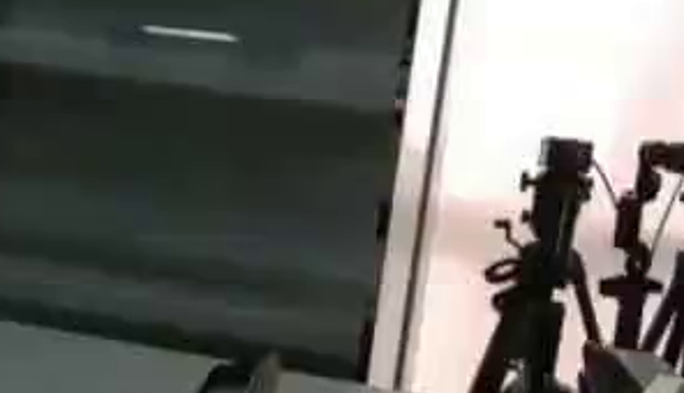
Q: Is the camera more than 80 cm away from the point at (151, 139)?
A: yes
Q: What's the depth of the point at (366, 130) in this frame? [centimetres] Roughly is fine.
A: 148
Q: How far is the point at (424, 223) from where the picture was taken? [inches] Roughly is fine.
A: 59
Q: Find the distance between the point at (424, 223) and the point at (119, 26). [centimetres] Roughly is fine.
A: 74
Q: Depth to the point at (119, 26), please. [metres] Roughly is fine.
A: 1.61
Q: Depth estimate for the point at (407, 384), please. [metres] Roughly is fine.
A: 1.59
